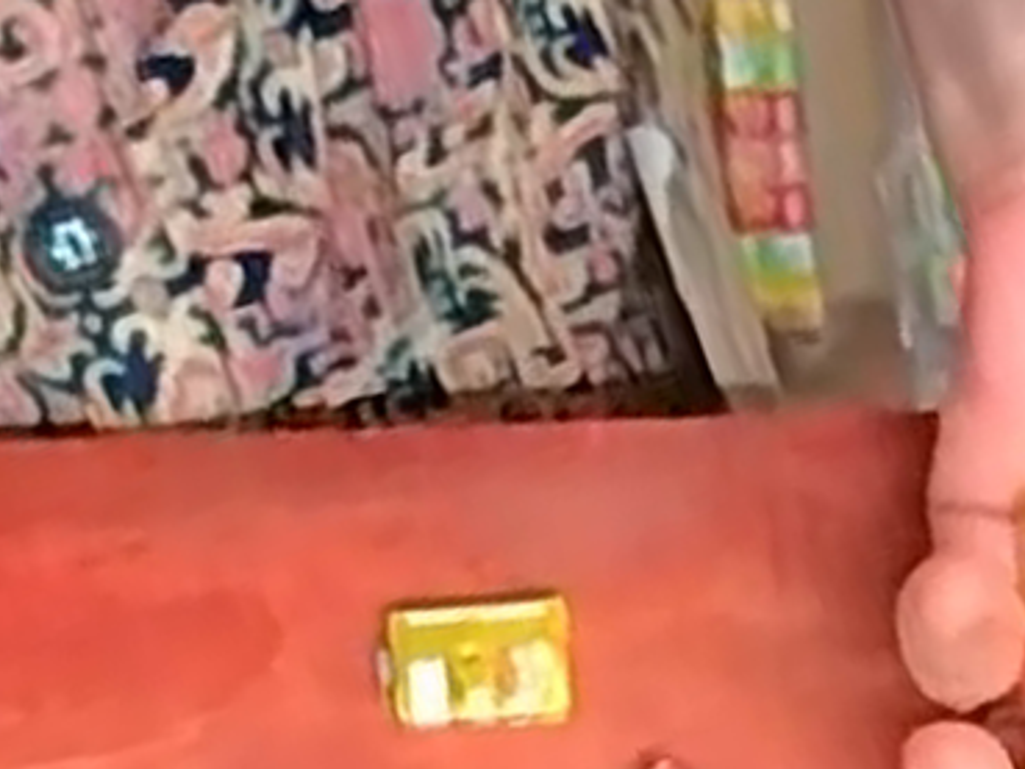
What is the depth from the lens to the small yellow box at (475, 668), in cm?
30.9
